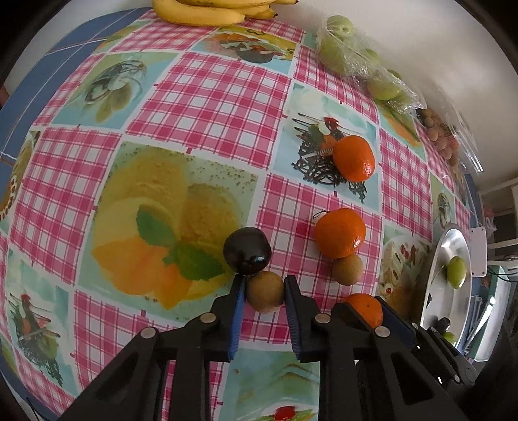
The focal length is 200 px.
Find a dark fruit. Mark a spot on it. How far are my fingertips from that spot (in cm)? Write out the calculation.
Where the fingertips would meet: pixel (262, 279), depth ≈ 13.1 cm
Dark fruit: pixel (247, 250), depth ≈ 10.8 cm
Ahead = object depth − fingertip depth = 10.8 − 13.1 = -2.3 cm
Right of the fingertips ≈ -0.8 cm
Down from the fingertips ≈ -2.2 cm
Straight-line distance = √(ahead² + right² + down²) = √((-2.3)² + (-0.8)² + (-2.2)²) = 3.3 cm
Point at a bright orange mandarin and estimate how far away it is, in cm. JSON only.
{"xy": [365, 304], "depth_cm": 11.9}
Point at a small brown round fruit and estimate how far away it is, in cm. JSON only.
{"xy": [265, 288], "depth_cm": 10.9}
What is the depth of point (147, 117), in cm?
12.4
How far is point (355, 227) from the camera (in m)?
0.122
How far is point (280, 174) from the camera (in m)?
0.148
